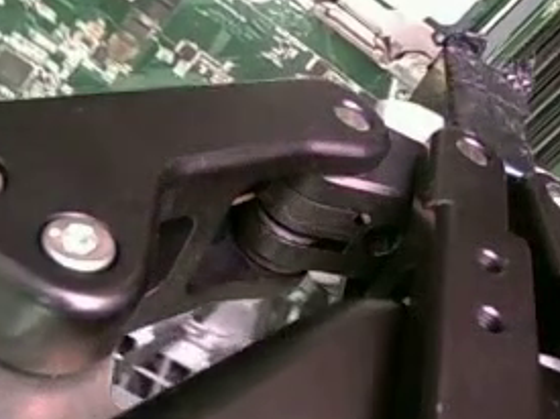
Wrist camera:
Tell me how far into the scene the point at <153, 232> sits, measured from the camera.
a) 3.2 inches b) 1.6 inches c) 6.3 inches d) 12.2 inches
a
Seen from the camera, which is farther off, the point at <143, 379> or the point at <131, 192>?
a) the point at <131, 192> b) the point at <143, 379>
b
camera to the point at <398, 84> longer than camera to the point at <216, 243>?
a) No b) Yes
b
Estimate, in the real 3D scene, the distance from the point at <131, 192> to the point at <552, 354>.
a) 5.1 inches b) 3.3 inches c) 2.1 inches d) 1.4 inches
c
